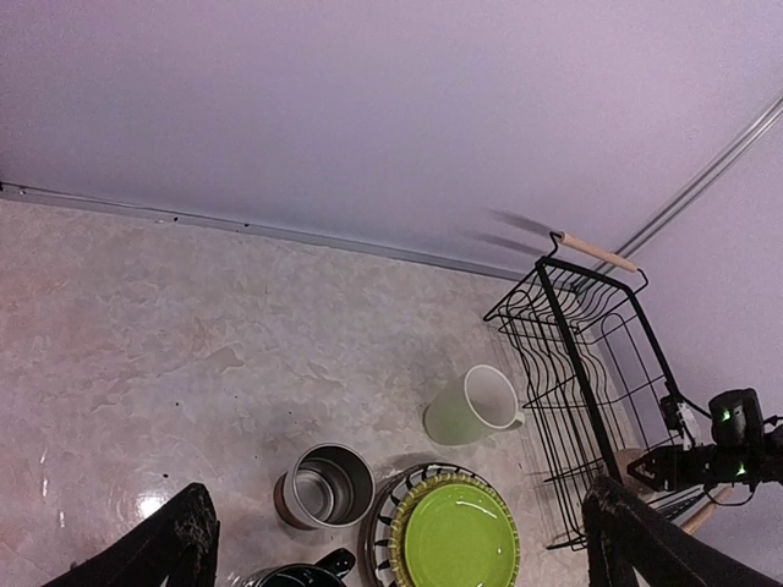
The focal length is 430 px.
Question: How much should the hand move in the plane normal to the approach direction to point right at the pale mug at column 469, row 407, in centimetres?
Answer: 8.4 cm right, then 22.6 cm down

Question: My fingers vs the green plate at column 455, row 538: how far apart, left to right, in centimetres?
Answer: 6.8 cm right

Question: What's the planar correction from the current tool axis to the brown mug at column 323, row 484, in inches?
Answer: 2.9 in left, then 10.9 in down

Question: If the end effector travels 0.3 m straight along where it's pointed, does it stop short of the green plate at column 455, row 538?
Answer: Nope

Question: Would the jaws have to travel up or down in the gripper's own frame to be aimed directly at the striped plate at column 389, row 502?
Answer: Down

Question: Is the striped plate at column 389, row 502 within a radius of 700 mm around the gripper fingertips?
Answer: Yep

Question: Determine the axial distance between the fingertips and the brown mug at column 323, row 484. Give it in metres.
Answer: 0.229 m

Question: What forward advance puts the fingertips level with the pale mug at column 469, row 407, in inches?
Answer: 11.6 in

